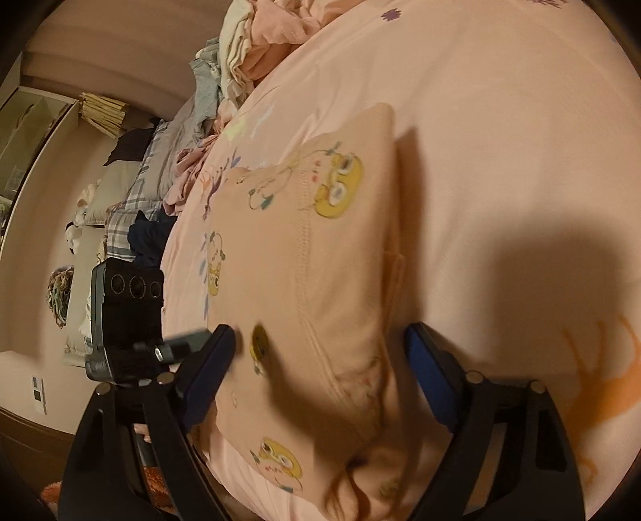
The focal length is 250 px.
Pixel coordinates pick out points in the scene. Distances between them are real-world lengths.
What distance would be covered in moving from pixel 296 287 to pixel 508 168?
110mm

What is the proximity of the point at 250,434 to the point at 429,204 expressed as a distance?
0.169m

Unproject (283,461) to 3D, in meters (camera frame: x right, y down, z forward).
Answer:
(-0.020, 0.109, 0.099)

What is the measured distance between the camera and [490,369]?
0.072m

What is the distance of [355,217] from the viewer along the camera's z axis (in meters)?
0.088

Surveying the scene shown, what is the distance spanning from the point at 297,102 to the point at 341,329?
275mm

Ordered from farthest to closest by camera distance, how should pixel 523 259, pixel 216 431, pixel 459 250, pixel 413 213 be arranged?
pixel 216 431, pixel 413 213, pixel 459 250, pixel 523 259

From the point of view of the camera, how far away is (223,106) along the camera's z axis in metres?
0.469

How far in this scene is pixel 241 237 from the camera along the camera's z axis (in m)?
0.146

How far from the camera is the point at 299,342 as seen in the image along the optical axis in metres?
0.096

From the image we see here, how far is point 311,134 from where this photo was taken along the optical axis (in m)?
0.204

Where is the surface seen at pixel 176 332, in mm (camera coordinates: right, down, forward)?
(-279, 137, 404)

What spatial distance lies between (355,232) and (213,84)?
2.165 feet

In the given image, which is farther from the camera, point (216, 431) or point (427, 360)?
point (216, 431)

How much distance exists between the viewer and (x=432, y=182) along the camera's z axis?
0.361 ft

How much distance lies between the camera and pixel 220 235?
0.172 m

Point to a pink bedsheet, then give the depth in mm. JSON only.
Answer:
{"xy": [501, 140], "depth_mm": 83}

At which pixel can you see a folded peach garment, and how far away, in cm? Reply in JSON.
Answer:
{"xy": [305, 281], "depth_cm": 9.8}

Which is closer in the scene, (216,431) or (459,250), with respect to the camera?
(459,250)
